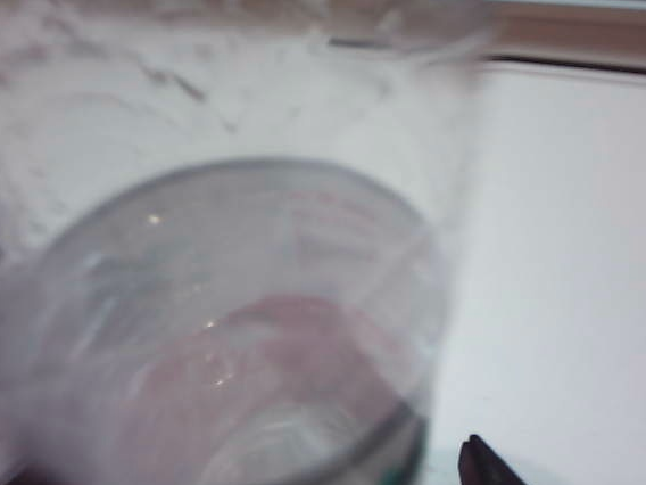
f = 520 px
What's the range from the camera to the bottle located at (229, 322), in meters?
0.241m
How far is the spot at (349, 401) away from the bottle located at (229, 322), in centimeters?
7.0cm
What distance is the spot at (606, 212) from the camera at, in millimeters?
266mm
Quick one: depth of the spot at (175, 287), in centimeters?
26.0cm
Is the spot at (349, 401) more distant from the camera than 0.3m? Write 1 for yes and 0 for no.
0
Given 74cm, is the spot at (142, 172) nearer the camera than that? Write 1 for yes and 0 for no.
1
